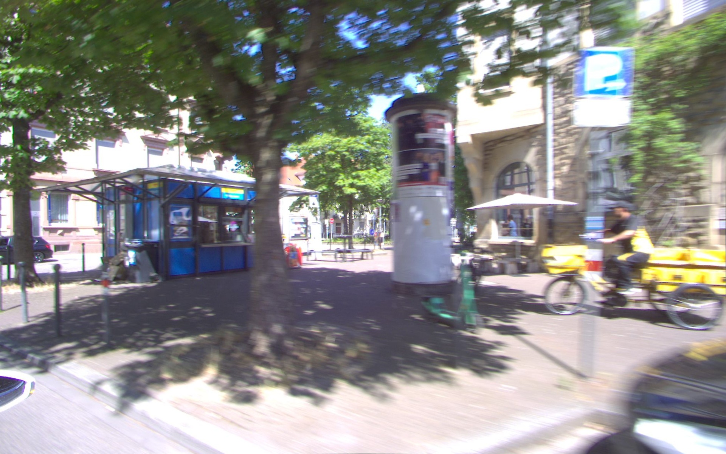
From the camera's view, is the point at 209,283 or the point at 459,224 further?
the point at 459,224

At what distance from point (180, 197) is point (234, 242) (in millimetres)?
2207

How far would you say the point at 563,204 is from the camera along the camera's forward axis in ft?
31.6

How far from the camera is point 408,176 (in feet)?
25.7

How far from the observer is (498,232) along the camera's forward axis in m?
13.1

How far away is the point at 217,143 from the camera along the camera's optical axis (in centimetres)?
478

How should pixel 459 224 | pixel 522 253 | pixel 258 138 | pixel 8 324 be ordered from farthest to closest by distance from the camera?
1. pixel 459 224
2. pixel 522 253
3. pixel 8 324
4. pixel 258 138

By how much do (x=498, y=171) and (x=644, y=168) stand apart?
4.89 metres

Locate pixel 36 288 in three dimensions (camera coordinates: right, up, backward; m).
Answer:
(-7.42, -1.20, -8.43)

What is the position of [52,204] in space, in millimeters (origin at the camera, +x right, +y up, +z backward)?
(-19737, 1804, -23592)

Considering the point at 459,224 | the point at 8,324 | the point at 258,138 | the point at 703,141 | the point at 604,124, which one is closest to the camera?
the point at 604,124

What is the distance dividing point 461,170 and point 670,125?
23.7 ft

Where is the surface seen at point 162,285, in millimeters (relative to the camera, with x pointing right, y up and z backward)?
(-5079, -1257, -9370)

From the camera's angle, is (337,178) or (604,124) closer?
(604,124)

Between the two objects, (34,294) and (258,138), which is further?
(34,294)

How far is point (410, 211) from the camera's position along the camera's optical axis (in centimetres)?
783

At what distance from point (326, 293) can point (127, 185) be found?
750 centimetres

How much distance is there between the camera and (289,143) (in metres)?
3.96

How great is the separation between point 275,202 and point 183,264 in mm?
7696

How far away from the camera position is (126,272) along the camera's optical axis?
33.5 feet

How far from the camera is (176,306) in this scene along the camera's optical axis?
7.03 meters

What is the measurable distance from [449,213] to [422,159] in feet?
4.11

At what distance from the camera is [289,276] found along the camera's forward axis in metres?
4.34
